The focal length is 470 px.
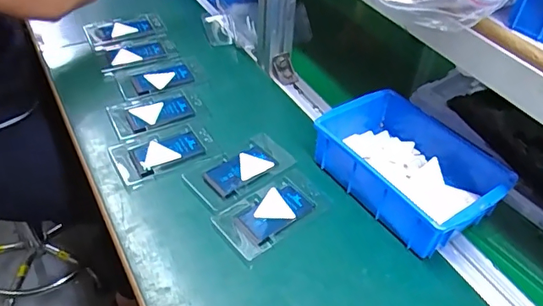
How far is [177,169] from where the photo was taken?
57.1 centimetres

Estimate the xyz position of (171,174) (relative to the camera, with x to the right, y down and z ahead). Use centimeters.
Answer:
(-12.1, 2.6, 56.7)

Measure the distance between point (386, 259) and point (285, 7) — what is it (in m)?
0.360

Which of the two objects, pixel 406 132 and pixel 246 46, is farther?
pixel 246 46

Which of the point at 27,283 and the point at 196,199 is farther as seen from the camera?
the point at 27,283

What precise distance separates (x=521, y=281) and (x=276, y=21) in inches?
17.37

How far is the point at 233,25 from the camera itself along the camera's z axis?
80.5 centimetres

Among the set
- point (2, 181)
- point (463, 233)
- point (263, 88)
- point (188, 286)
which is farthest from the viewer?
point (2, 181)

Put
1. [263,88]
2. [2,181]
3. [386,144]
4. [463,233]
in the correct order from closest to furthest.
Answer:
1. [463,233]
2. [386,144]
3. [263,88]
4. [2,181]

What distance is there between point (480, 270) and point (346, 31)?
1.228 meters

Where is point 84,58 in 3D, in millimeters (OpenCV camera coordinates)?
(-305, -154, 769)

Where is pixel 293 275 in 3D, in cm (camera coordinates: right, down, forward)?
(2.2, 12.5, 48.3)

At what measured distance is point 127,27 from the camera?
0.809m

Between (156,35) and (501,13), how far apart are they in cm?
54.5

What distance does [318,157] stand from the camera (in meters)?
0.580

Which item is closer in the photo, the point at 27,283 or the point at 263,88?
the point at 263,88

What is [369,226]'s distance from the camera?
524 millimetres

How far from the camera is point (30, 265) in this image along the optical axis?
1.236 meters

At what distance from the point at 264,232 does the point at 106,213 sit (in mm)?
182

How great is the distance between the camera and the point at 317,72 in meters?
1.758

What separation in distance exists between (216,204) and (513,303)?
0.327 metres

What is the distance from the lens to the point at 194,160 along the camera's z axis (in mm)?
586

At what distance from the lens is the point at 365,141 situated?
1.988 feet
